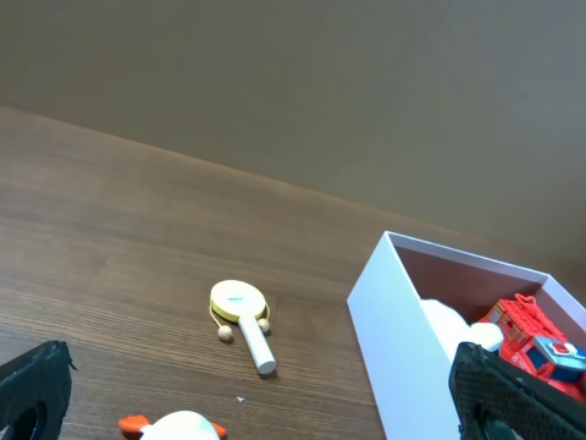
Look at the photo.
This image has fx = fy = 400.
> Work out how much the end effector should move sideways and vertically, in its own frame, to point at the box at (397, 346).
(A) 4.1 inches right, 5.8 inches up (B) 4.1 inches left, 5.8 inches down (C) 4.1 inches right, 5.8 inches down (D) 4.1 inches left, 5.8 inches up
C
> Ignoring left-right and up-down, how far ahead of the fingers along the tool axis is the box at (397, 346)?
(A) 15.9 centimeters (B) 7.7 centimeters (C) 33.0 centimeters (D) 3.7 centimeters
A
